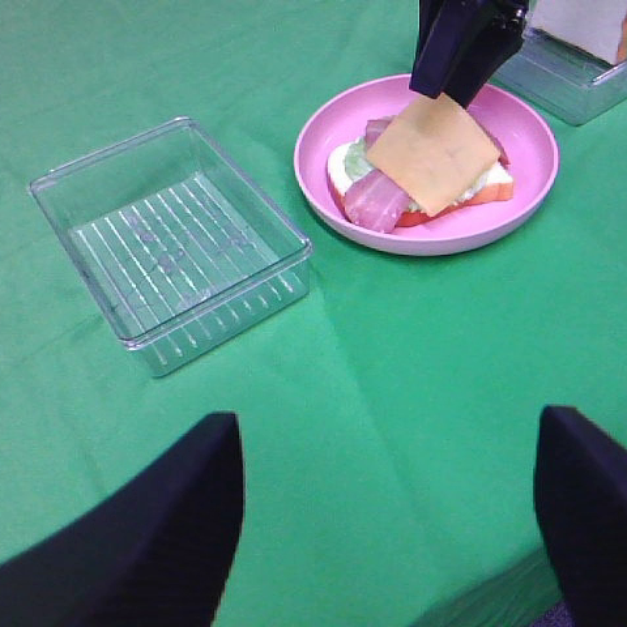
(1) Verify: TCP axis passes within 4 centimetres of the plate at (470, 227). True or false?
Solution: False.
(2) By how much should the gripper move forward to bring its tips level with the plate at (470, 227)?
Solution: The plate at (470, 227) is 374 millimetres ahead.
